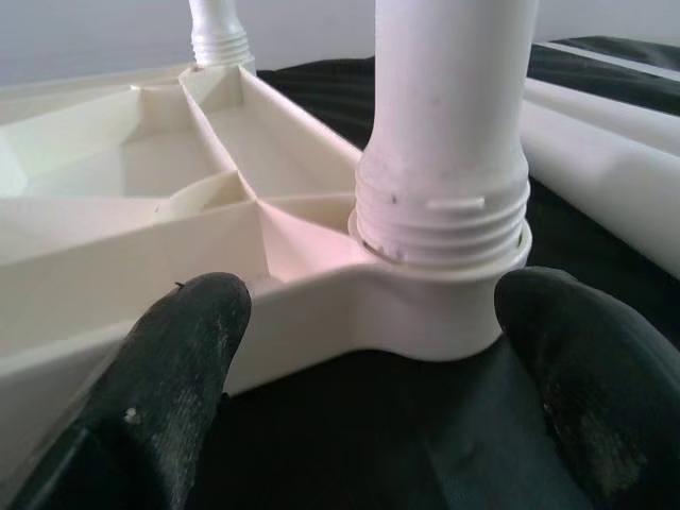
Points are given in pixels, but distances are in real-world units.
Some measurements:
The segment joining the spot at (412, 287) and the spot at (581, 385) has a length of 6.2cm.
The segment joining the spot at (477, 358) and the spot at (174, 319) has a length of 10.3cm.
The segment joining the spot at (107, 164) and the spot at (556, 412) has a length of 29.6cm.
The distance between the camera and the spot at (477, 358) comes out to 14.0cm.
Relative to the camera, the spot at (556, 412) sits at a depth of 7.3cm.
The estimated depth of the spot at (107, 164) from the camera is 28.3cm.
